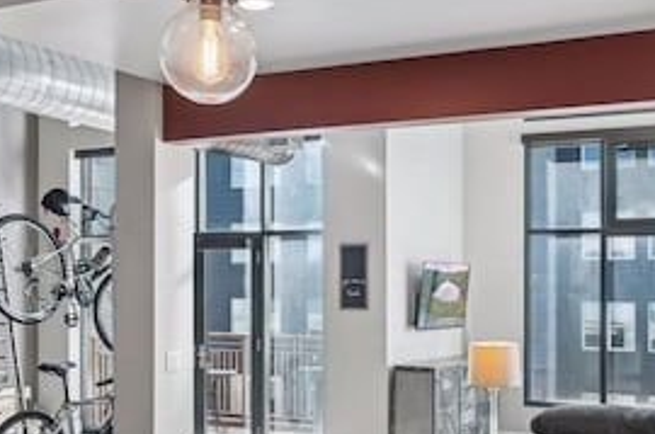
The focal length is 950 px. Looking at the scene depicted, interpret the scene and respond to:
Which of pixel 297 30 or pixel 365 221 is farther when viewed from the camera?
pixel 365 221

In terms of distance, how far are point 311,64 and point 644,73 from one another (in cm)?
184

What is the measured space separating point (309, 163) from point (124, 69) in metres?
4.19

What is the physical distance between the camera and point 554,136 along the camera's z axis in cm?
962

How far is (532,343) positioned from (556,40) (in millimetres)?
5283

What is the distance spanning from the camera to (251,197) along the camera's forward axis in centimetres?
993

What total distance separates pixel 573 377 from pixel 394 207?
262 cm

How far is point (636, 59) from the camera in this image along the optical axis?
15.5 ft

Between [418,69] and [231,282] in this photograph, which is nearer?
[418,69]

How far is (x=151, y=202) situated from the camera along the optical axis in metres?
5.88

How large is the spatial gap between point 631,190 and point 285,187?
11.3 ft

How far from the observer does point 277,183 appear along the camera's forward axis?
9.81 metres

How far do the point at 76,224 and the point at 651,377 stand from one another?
590 centimetres

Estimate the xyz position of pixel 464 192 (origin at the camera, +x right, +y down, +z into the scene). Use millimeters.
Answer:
(1438, -244, 9994)

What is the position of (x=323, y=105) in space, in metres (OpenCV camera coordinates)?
(-0.02, -0.63, 5.56)

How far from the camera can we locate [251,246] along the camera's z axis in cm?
983

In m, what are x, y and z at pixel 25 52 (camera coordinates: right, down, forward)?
(-2.00, -1.08, 6.49)

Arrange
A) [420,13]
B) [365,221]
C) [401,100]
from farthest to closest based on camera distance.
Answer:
1. [365,221]
2. [401,100]
3. [420,13]

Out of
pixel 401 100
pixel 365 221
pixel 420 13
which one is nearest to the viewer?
pixel 420 13

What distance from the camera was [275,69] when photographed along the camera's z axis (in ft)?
18.6

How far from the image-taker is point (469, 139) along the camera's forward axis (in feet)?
32.9

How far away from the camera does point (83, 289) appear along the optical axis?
8417mm

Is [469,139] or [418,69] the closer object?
[418,69]
